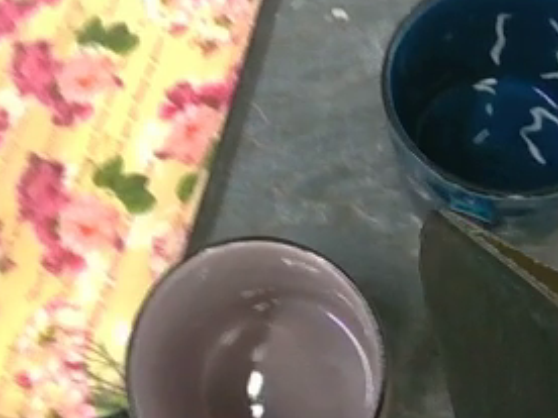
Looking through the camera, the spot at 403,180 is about 37 centimetres away.
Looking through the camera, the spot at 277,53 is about 40 centimetres away.
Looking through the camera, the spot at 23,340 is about 37 centimetres away.
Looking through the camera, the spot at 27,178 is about 39 centimetres away.
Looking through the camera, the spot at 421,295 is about 35 centimetres away.
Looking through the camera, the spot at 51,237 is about 38 centimetres away.
